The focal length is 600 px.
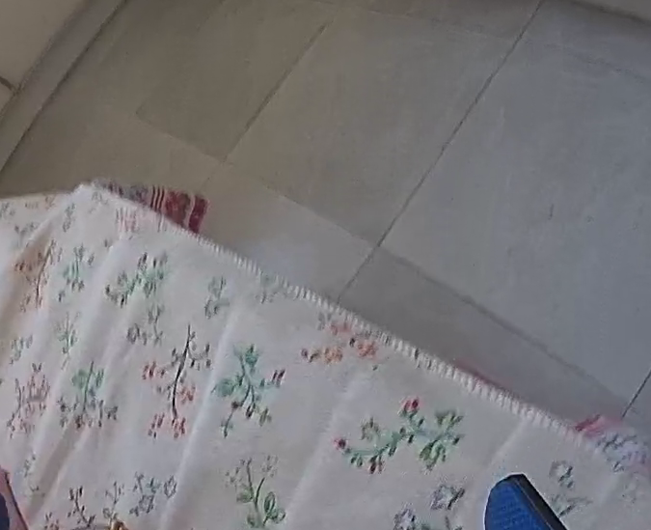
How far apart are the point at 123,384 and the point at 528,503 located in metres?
0.281

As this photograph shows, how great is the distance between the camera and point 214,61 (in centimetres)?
92.7

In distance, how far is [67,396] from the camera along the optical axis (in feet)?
1.146

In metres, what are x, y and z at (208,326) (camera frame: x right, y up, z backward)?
(-0.062, -0.033, -0.311)

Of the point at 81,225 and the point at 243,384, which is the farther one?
the point at 81,225

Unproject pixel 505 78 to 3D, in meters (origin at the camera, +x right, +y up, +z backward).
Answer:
(0.202, 0.207, -0.616)

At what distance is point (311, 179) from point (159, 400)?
43.7 centimetres

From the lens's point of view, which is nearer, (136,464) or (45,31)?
(136,464)

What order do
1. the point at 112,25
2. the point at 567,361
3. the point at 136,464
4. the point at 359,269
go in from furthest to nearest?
the point at 112,25 > the point at 359,269 > the point at 567,361 > the point at 136,464

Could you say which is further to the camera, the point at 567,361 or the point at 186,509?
the point at 567,361

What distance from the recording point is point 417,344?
0.546 m

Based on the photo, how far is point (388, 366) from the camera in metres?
0.256

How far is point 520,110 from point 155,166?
0.555 metres

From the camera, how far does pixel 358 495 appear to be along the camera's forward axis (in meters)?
0.230

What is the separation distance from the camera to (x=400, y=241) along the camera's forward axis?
1.975 feet

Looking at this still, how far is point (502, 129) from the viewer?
0.592 meters

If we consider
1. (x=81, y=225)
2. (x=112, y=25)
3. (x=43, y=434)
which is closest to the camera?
(x=43, y=434)

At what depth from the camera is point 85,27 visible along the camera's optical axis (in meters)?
1.214

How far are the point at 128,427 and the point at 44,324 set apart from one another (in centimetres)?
13.7

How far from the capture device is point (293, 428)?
10.20 inches

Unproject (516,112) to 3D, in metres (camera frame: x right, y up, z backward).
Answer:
(0.203, 0.162, -0.592)

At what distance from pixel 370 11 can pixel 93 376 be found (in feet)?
2.100

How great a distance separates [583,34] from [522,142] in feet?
0.529
